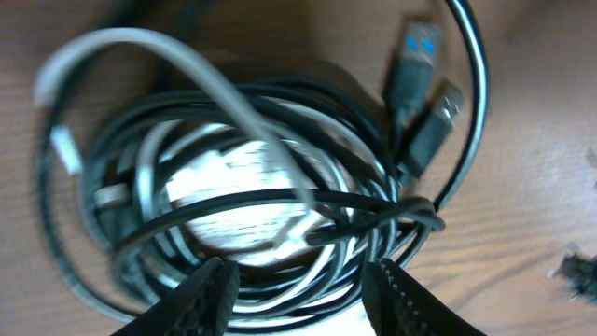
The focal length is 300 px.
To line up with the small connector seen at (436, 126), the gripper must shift right.
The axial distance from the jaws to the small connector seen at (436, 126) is 5.6 centimetres.
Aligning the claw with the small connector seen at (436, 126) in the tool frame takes 6.0 centimetres right and 3.0 centimetres up.
